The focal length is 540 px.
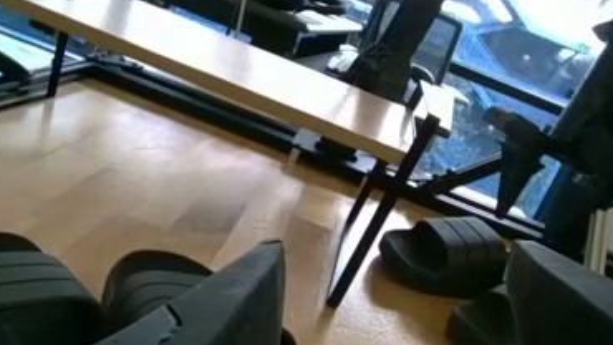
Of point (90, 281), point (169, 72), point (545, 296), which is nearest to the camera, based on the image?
point (545, 296)

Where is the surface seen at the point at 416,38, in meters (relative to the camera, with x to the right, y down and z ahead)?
(0.145, -0.174, 0.693)

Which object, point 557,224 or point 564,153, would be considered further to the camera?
point 557,224

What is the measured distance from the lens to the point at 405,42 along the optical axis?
0.691 metres

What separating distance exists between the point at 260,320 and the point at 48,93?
0.653 m

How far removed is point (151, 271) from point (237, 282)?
259 millimetres

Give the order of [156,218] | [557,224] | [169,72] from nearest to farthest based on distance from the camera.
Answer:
[169,72], [156,218], [557,224]

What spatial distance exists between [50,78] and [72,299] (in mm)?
482

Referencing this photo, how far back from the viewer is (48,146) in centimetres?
53.3

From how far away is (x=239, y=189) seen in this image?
60.1 cm

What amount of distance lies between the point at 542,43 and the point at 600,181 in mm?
3260

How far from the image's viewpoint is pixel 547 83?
11.322 feet

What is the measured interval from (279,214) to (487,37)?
3267 mm

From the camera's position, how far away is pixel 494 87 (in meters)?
3.529

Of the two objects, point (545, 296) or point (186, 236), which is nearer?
point (545, 296)

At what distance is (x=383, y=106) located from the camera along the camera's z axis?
0.542 meters

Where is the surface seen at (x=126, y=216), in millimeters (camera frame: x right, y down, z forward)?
(-153, 37, 467)

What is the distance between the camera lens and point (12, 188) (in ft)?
1.453

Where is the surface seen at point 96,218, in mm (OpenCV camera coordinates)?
(-170, 37, 448)

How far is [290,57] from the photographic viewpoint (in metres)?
1.033

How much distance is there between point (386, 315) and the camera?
1.518 feet

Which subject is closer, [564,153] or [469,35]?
[564,153]

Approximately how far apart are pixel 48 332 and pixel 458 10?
11.752 feet
